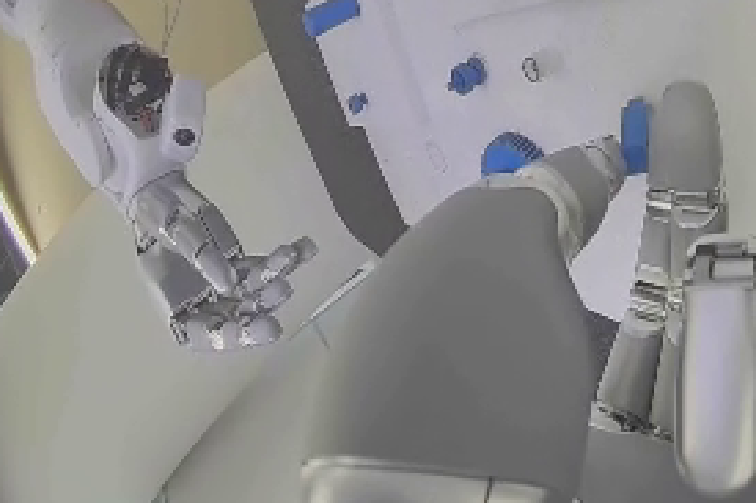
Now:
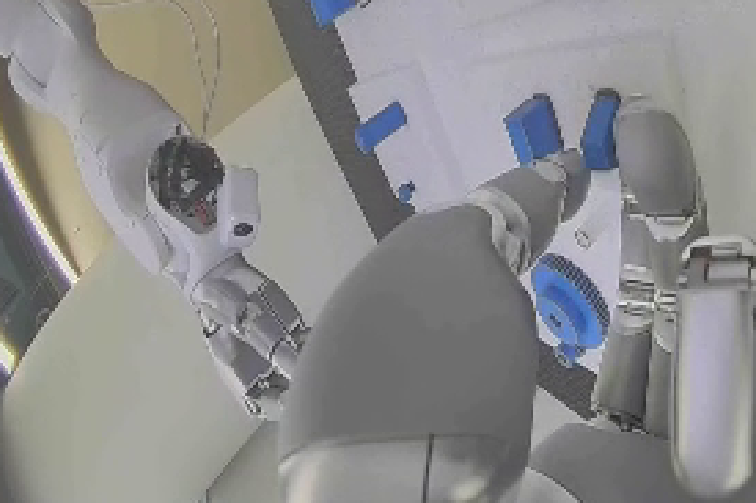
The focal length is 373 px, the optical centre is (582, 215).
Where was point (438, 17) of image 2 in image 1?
out of view
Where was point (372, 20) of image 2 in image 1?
out of view
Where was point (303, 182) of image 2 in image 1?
[267, 161]
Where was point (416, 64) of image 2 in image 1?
out of view
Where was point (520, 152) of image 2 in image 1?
out of view
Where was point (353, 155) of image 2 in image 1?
[311, 100]
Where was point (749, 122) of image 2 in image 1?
out of view
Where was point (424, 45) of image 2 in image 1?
out of view
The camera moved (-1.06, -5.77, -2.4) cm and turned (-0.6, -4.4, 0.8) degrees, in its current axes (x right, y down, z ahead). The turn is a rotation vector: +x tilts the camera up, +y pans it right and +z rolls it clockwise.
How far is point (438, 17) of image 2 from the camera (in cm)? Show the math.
Match in image 1: out of view, so can't triangulate
Depth ≈ 18.2 cm
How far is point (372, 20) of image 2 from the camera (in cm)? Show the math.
Match in image 1: out of view, so can't triangulate
Depth ≈ 23.8 cm
